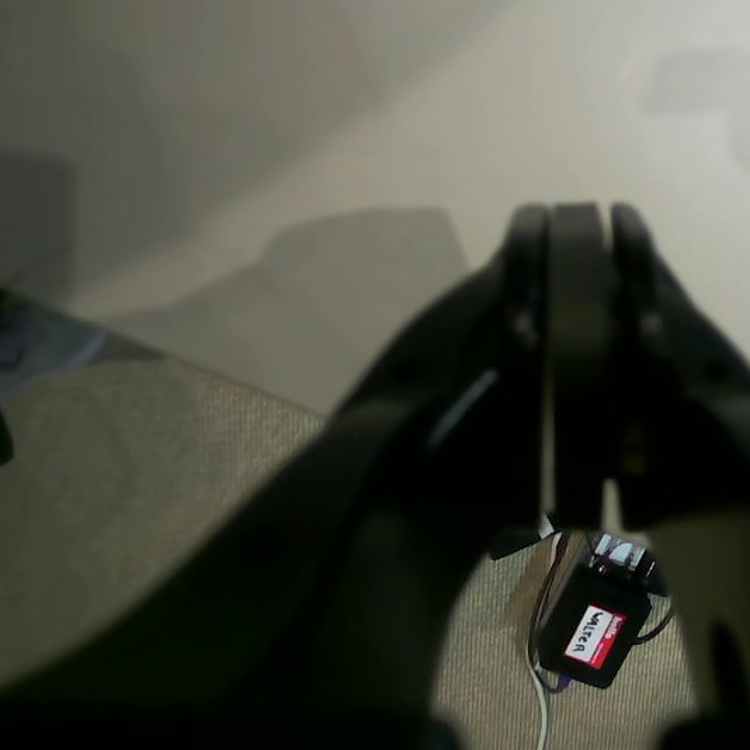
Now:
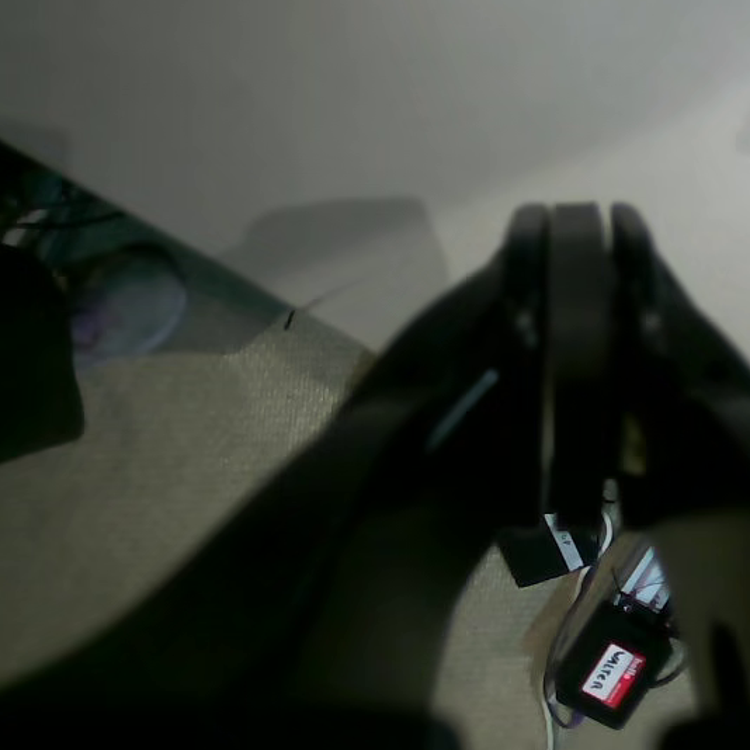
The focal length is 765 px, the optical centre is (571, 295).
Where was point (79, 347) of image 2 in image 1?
[0, 367]
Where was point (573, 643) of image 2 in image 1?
[553, 610]
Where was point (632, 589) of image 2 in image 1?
[605, 549]
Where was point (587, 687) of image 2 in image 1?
[570, 650]
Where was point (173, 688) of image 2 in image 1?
on the gripper
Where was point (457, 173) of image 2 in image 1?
[158, 113]
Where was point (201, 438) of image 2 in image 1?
[151, 446]
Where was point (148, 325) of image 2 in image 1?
[76, 336]
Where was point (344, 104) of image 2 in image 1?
[14, 46]
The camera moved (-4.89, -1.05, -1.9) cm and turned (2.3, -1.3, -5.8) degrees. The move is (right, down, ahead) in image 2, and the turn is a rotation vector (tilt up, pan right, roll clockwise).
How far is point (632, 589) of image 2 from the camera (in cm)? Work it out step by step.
Match in image 1: (605, 549)
Lens distortion: small
Without the rotation = (605, 549) rotated by (-2.3, 1.3, 5.8) degrees = (595, 587)
Shift in x = 595 - 632 = -37 px
Pixels from centre = 595 - 571 = 24 px
Depth = (focal length * move right - pixels from centre * move ahead) / shift = (765 * (-4.89) - 24 * (-1.9)) / (-37) = (-3740.85 - (-45.6)) / (-37) = -3695.25 / (-37) = 99.9 cm
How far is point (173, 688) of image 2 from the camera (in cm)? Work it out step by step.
Match in image 1: it moves with the camera, so can't triangulate
Depth: about 4.9 cm
